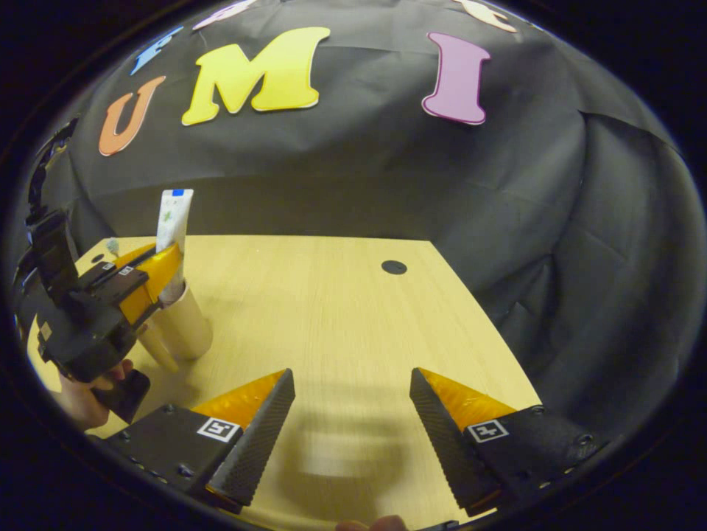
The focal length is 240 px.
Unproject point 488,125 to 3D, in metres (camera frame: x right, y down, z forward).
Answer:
(0.316, -0.380, 0.394)

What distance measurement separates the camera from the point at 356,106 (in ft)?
1.291

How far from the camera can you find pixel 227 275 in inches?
17.04

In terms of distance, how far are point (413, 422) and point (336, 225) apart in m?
0.510

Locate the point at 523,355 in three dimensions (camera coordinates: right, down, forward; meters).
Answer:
(0.629, 0.372, 0.644)

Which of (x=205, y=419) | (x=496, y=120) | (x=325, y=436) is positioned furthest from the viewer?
(x=496, y=120)

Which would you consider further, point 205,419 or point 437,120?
point 437,120

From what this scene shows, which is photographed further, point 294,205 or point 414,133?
point 294,205

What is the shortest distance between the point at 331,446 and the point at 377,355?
0.514 ft

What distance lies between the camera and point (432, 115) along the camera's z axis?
39.3 centimetres

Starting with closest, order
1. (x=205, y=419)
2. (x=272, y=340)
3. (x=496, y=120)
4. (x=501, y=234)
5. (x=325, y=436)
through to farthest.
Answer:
(x=205, y=419) → (x=325, y=436) → (x=272, y=340) → (x=496, y=120) → (x=501, y=234)

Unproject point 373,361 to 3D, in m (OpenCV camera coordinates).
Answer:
(0.026, 0.145, 0.293)

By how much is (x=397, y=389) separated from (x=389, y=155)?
0.499m

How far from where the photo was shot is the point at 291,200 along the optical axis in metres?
0.535

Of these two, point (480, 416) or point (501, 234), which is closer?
point (480, 416)

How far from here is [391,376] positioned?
27.1cm

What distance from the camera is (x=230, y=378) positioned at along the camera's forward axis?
0.783ft

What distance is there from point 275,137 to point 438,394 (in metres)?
0.561

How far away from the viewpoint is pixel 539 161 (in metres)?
0.420

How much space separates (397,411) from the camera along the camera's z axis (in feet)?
0.732

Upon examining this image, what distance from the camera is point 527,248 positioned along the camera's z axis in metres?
0.560

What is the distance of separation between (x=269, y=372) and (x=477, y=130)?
26.03 inches

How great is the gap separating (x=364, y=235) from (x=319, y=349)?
15.37 inches
